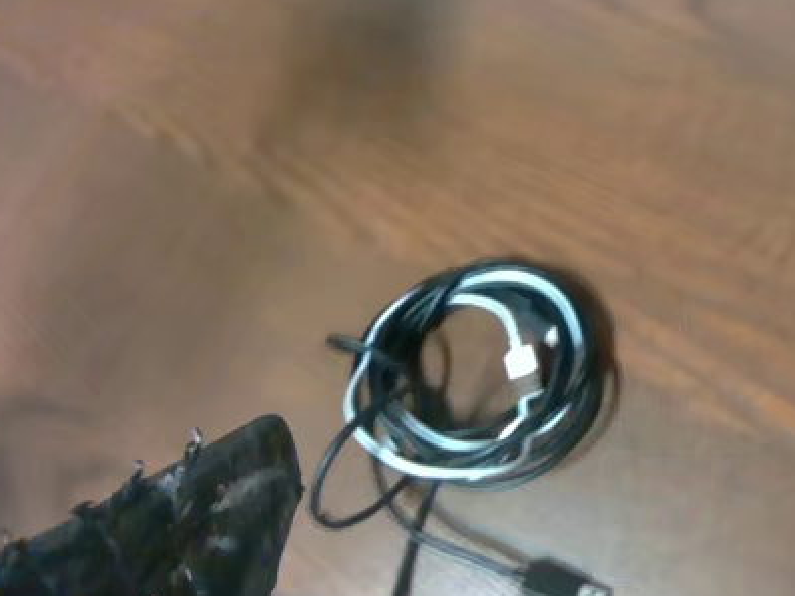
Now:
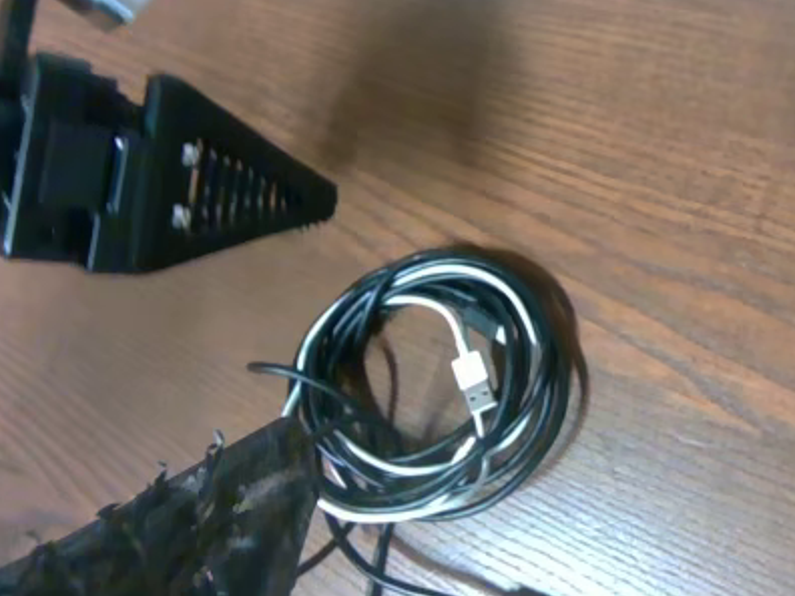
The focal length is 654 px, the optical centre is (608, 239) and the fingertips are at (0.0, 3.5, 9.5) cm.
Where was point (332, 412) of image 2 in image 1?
[393, 387]
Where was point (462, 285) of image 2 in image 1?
[520, 292]
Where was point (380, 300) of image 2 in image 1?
[446, 296]
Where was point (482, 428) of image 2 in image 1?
[528, 413]
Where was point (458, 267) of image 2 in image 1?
[519, 275]
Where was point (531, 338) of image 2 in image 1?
[575, 341]
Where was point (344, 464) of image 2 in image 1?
[400, 431]
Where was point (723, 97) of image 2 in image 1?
[758, 159]
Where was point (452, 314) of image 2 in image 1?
[508, 314]
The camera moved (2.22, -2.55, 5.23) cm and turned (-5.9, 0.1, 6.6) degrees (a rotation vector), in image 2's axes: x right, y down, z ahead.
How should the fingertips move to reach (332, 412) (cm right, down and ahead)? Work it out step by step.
Same point in image 1: (393, 387)
Lens distortion: small
Without the rotation = (393, 387) rotated by (5.9, -0.1, -6.6) degrees = (410, 341)
Shift in x = 410 - 332 = 78 px
Pixels from centre = 410 - 608 = -198 px
Depth = (focal length * move right - pixels from centre * move ahead) / shift = (654 * 2.22 - (-198) * 5.23) / 78 = (1451.88 - (-1035.54)) / 78 = 2487.42 / 78 = 31.9 cm
Right of the camera ~ -13.6 cm
Down from the camera ~ 8.5 cm
From the fingertips = (right, down, depth) - fingertips = (-13.6, 8.5, 31.9) - (0.0, 3.5, 9.5) = (-13.6, 5.0, 22.4) cm
Between the fingers? no
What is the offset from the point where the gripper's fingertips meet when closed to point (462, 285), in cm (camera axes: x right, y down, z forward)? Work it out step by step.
Same point in image 1: (520, 292)
Lens distortion: small
Without the rotation = (520, 292) rotated by (5.9, -0.1, -6.6) degrees = (522, 234)
Shift in x = 522 - 462 = 60 px
Pixels from centre = 522 - 608 = -86 px
Depth = (focal length * move right - pixels from centre * move ahead) / shift = (654 * 2.22 - (-86) * 5.23) / 60 = (1451.88 - (-449.78)) / 60 = 1901.66 / 60 = 31.7 cm
Right of the camera = (x - centre x) * depth / focal length = (462 - 608) * 31.7 / 654 = -7.1 cm
Down from the camera = (y - centre y) * depth / focal length = (285 - 239) * 31.7 / 654 = 2.2 cm
From the fingertips = (right, down, depth) - fingertips = (-7.1, 2.2, 31.7) - (0.0, 3.5, 9.5) = (-7.1, -1.3, 22.2) cm
Between the fingers? no
